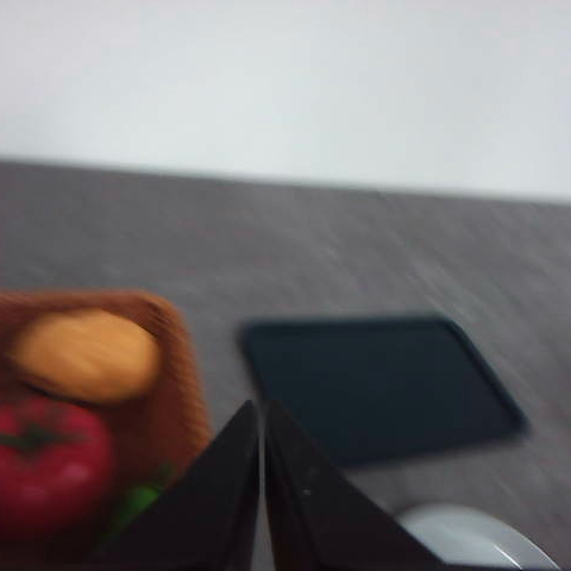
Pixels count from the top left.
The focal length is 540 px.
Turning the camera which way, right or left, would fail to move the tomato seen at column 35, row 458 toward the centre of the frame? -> right
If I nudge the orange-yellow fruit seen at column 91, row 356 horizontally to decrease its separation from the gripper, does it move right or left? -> right
